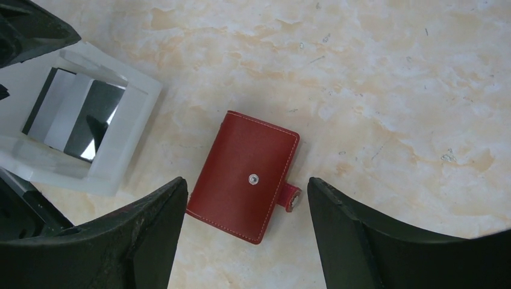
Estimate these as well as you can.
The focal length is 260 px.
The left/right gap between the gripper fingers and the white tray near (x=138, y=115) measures 109mm left.
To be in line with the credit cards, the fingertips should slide 194mm left.
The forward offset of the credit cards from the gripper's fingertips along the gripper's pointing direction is 124mm.
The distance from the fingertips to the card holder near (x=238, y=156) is 90mm.
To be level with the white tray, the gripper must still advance 105mm.
